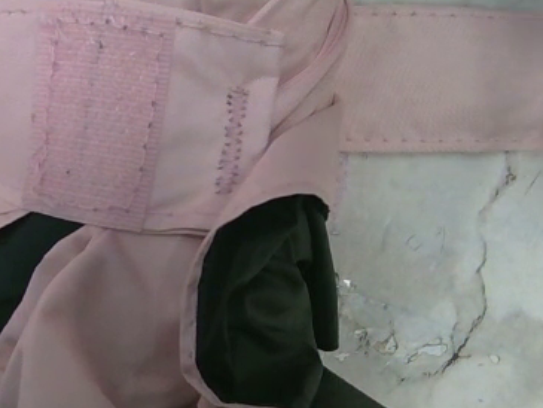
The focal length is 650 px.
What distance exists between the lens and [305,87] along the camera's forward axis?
0.09 m

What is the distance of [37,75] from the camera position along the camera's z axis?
0.09 m

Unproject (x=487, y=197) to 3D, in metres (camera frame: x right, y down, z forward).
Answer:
(0.047, -0.001, 0.151)

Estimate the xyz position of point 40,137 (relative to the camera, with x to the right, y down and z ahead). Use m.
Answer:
(-0.032, -0.009, 0.086)

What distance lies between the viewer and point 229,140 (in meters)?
0.09

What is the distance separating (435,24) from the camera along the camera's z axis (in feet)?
0.46

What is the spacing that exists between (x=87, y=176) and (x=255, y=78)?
26 millimetres

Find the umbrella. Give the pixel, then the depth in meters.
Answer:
[128, 91], 0.085 meters

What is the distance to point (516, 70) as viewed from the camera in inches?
5.71

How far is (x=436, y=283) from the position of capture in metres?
0.15

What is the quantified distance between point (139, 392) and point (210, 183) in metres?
0.03

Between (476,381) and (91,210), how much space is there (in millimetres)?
114

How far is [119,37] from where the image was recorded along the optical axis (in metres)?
0.08

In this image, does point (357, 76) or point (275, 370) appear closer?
point (275, 370)

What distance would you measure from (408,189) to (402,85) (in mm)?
23

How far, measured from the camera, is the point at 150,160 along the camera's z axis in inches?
3.39

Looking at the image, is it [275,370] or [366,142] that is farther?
[366,142]
